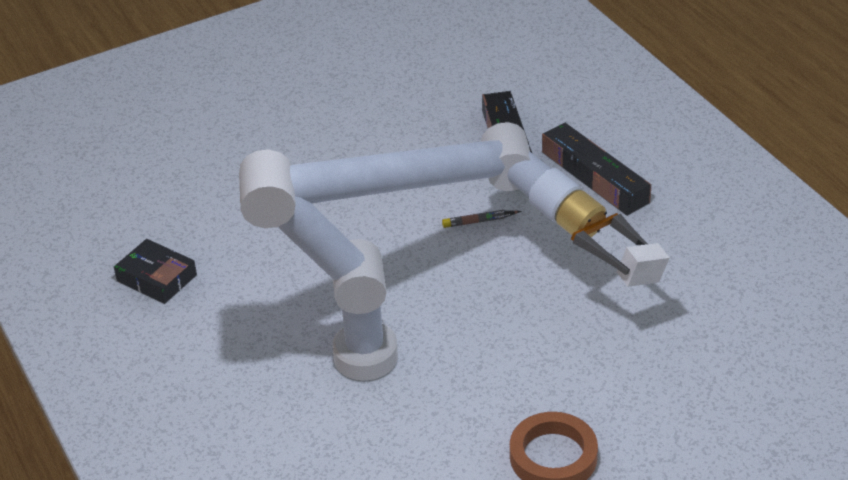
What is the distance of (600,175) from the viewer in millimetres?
2332

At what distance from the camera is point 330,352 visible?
213.3cm

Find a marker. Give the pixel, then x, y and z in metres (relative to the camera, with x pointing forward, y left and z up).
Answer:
(477, 218), at (2.312, -0.078, 0.031)

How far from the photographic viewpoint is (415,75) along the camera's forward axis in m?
2.61

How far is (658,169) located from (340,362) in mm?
623

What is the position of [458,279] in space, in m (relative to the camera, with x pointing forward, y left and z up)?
(2.231, -0.049, -0.056)

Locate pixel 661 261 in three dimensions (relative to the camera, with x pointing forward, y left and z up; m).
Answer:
(2.051, -0.309, -0.028)

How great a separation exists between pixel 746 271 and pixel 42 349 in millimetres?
983

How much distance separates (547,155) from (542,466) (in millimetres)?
640

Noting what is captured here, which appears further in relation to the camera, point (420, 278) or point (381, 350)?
point (420, 278)

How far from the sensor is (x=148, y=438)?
2.03 meters

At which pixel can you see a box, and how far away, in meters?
[596,168], 2.345 meters

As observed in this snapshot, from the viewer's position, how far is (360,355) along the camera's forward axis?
2077 mm

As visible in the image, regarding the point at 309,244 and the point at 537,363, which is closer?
the point at 309,244

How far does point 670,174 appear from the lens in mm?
2386

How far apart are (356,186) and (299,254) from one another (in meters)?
0.34

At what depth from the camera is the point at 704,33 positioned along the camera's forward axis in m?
4.17

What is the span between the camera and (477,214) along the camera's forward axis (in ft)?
7.59

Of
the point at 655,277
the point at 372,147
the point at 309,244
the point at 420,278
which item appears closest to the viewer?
the point at 309,244
